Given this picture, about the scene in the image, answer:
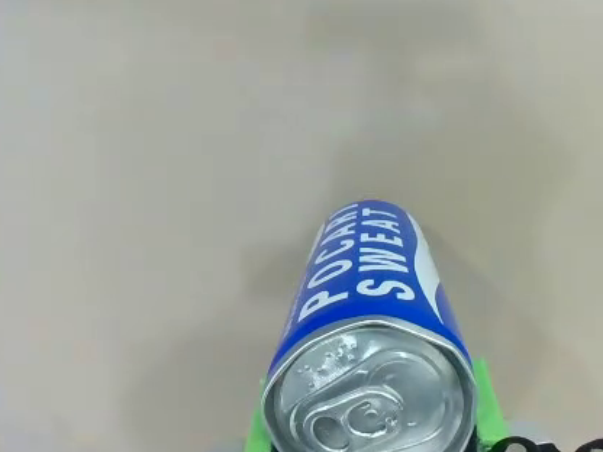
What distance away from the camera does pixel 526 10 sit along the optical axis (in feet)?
0.756

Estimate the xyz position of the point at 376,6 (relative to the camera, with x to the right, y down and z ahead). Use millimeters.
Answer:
(34, -107, 239)

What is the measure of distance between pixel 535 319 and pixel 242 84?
19.5cm

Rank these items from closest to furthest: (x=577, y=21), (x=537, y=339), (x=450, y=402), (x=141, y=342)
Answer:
1. (x=450, y=402)
2. (x=577, y=21)
3. (x=537, y=339)
4. (x=141, y=342)

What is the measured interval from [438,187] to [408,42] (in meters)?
0.073

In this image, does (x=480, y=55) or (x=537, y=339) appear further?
(x=537, y=339)

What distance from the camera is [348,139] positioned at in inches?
9.92

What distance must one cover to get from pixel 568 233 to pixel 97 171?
0.825 ft

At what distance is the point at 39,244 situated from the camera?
0.280m

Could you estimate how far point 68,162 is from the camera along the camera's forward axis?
0.884ft

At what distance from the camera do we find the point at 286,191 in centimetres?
26.0

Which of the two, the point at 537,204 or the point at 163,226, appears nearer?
the point at 537,204

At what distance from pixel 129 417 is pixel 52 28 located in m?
0.230

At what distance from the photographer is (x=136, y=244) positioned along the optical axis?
273mm

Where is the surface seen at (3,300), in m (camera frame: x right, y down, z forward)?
(-0.187, 0.044, 0.290)

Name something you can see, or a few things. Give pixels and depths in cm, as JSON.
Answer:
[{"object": "can", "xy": [371, 342], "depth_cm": 11.4}]

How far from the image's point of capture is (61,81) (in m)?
0.262

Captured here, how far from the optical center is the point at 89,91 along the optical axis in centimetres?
26.1
